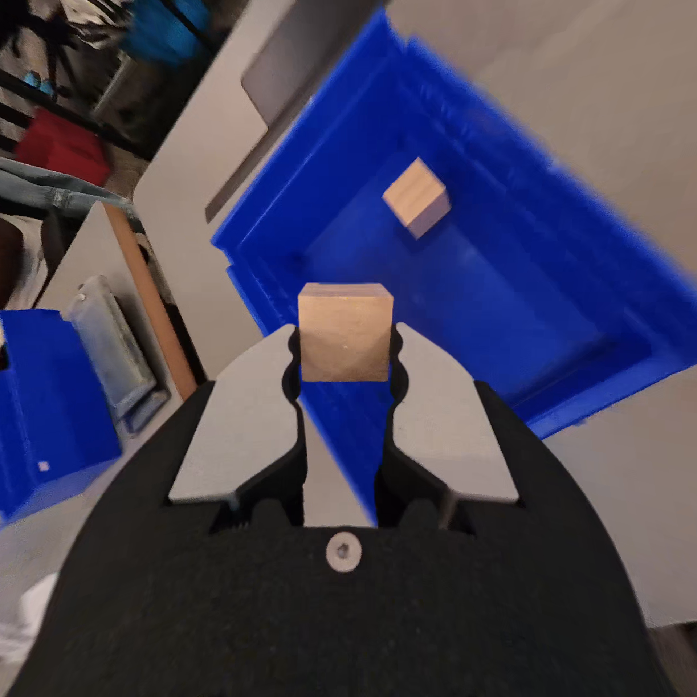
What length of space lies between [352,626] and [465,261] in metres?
0.28

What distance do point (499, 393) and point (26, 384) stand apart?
620mm

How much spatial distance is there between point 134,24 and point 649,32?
6.280 ft

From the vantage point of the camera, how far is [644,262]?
142 mm

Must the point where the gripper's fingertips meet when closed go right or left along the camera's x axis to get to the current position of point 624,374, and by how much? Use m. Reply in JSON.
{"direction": "right", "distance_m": 0.174}

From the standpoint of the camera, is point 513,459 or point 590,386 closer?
point 513,459

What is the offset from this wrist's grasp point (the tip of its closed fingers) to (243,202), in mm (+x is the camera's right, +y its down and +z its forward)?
(-90, -117, 111)

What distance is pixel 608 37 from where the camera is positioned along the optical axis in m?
0.22

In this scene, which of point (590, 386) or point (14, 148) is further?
point (14, 148)

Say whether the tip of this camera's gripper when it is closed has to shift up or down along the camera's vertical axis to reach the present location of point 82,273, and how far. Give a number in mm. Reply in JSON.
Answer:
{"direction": "up", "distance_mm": 128}

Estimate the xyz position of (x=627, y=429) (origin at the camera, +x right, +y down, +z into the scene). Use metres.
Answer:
(0.210, 0.061, 0.220)

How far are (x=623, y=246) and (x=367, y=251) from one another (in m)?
0.21

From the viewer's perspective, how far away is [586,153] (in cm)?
22.9

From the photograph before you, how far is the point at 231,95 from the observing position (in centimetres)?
39.9

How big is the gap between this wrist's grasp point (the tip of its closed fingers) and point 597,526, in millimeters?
109

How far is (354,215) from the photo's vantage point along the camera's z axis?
1.038ft

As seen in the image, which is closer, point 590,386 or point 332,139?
point 590,386

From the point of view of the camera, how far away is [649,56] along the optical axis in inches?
8.31

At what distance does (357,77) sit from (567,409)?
0.28m

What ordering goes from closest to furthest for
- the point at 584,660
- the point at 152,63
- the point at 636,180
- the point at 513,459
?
1. the point at 584,660
2. the point at 513,459
3. the point at 636,180
4. the point at 152,63

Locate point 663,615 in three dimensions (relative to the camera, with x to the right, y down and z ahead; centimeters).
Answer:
(22.8, 19.3, 21.1)

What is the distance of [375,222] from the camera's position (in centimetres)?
30.6

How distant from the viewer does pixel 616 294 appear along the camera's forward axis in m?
0.18

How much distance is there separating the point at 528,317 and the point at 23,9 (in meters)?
2.93

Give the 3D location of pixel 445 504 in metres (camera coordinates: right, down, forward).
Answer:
(0.021, 0.034, 0.063)

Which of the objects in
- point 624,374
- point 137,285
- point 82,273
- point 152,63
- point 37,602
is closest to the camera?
point 624,374

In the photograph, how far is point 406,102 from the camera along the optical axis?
0.796 feet
